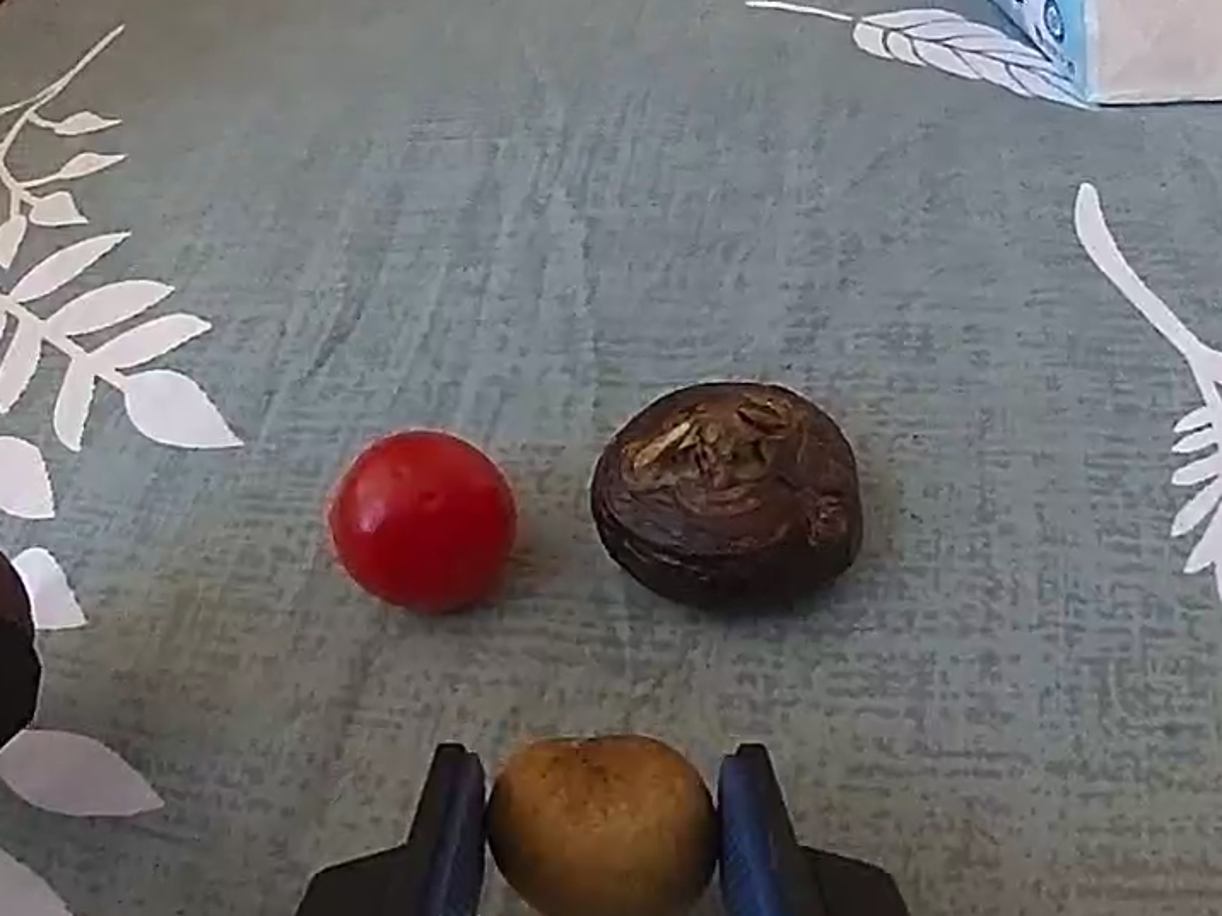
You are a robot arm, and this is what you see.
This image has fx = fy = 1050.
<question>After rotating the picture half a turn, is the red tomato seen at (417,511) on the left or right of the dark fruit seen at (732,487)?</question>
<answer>right</answer>
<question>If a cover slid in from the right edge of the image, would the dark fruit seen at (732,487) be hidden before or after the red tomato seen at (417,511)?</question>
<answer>before</answer>
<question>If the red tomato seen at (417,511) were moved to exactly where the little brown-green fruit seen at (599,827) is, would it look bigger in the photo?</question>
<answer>yes</answer>
